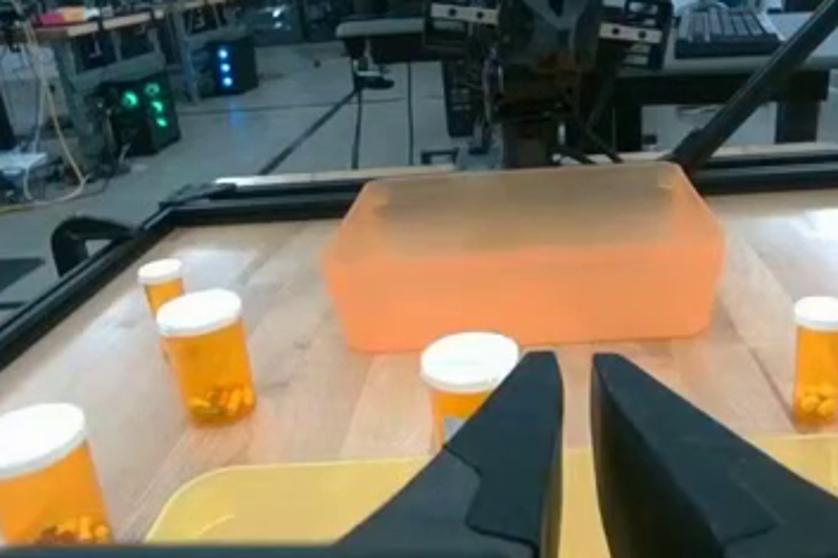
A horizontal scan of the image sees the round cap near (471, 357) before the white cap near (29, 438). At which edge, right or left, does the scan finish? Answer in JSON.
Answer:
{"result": "left"}
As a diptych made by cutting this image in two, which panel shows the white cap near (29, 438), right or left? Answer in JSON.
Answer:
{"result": "left"}
